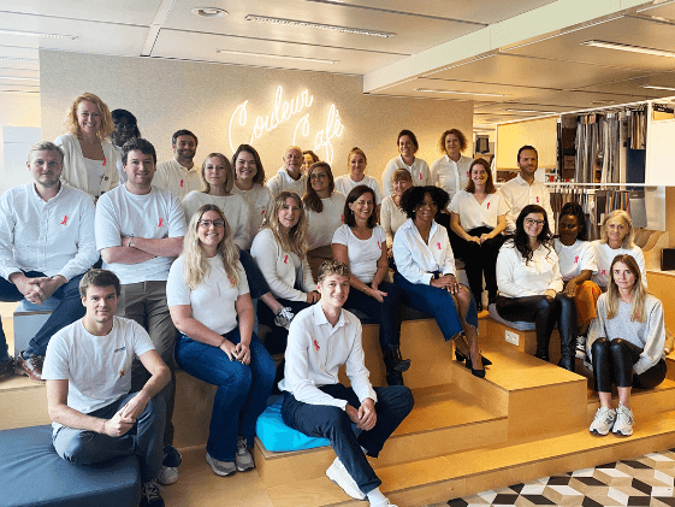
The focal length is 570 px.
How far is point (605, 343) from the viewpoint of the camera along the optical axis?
159 inches

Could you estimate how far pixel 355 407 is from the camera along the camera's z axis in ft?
10.4

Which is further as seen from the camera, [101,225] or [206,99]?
[206,99]

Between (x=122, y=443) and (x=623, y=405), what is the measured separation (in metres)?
3.30

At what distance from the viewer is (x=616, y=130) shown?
5.57 m

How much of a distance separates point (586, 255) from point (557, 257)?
0.25 meters

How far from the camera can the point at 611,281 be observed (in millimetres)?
4216

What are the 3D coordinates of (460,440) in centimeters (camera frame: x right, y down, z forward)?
(79, 120, 366)

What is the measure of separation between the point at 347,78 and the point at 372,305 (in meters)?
3.87

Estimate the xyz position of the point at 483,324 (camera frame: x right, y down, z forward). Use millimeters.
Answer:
(1287, 627, 5039)

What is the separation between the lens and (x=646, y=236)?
5.61 metres

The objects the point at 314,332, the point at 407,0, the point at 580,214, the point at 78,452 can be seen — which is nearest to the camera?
the point at 78,452

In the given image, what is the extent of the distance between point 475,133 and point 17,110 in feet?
31.9

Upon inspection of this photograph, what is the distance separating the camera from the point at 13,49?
591 cm

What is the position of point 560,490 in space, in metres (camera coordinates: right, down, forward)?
(1.33, 1.42, 3.41)

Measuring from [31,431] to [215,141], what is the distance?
4.11 meters

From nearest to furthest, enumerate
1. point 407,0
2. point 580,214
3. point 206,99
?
point 407,0 < point 580,214 < point 206,99

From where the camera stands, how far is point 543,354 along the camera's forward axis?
14.7ft

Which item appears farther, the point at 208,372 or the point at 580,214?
the point at 580,214

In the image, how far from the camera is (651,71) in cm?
583

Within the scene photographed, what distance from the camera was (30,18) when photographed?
4.67m

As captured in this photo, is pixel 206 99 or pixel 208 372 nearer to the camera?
pixel 208 372

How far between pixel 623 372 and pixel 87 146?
3977 millimetres
